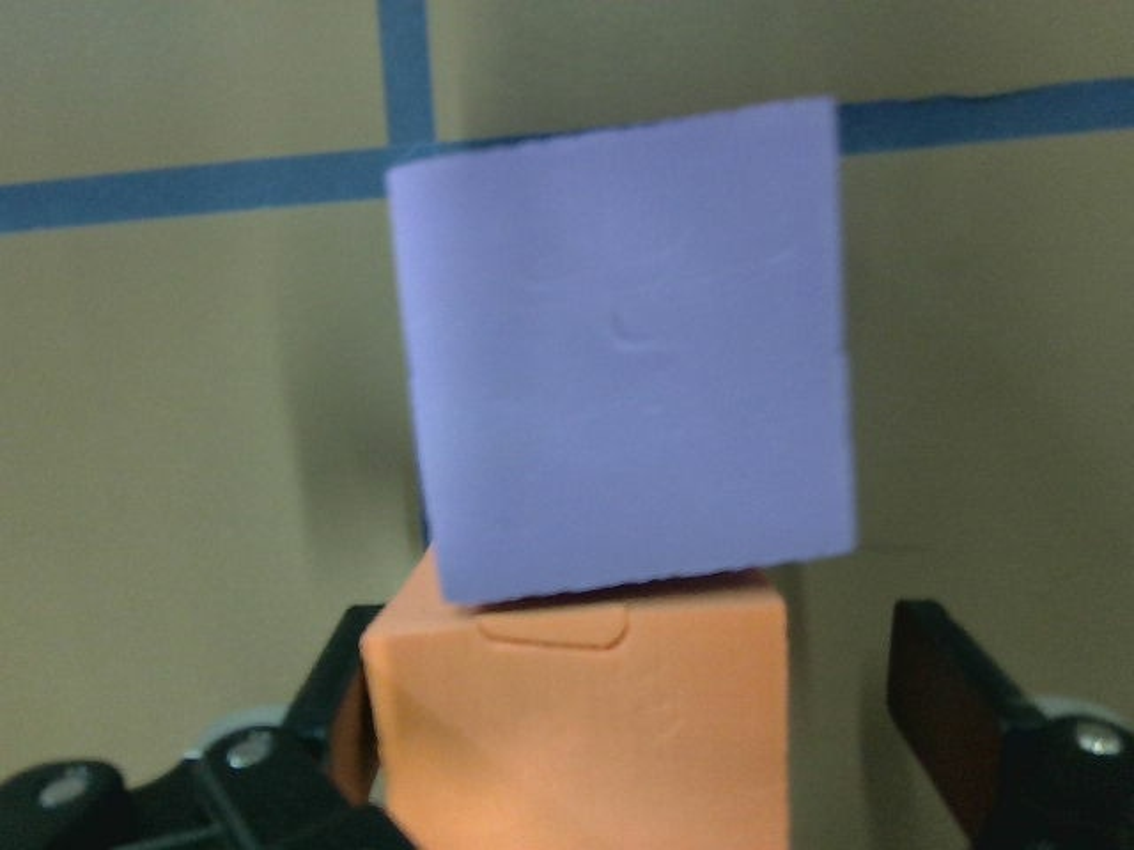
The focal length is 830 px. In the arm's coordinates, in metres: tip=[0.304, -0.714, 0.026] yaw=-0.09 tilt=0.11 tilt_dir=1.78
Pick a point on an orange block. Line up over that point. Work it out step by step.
Orange block: at (585, 726)
Where the gripper would land: (641, 623)
Error right in the image ~ -0.009 m
Error up in the image ~ -0.001 m
Image right, in the arm's axes = (cos(yaw), sin(yaw)) = (cos(-0.09), sin(-0.09)) = (0.996, -0.090)
Image up, in the arm's axes = (-sin(yaw), cos(yaw)) = (0.090, 0.996)
Move = error right * image right + error up * image up = -0.009 * (0.996, -0.090) + (-0.001) * (0.090, 0.996) = (-0.009, 0.000) m
Target = tip + move = (0.304, -0.714) + (-0.009, 0.000) = (0.295, -0.714) m
Length of the move = sqrt((-0.009)**2 + 0.000**2) = 0.009 m
Lined up before moving (within 0.02 m)? 0.009 < 0.02, so yes
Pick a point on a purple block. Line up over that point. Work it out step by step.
Purple block: at (621, 346)
Where the gripper would land: (641, 623)
Error right in the image ~ -0.003 m
Error up in the image ~ 0.054 m
Image right, in the arm's axes = (cos(yaw), sin(yaw)) = (cos(-0.09), sin(-0.09)) = (0.996, -0.090)
Image up, in the arm's axes = (-sin(yaw), cos(yaw)) = (0.090, 0.996)
Move = error right * image right + error up * image up = -0.003 * (0.996, -0.090) + 0.054 * (0.090, 0.996) = (0.002, 0.054) m
Target = tip + move = (0.304, -0.714) + (0.002, 0.054) = (0.306, -0.660) m
Length of the move = sqrt(0.002**2 + 0.054**2) = 0.054 m
Lined up before moving (within 0.02 m)? 0.054 >= 0.02, so no
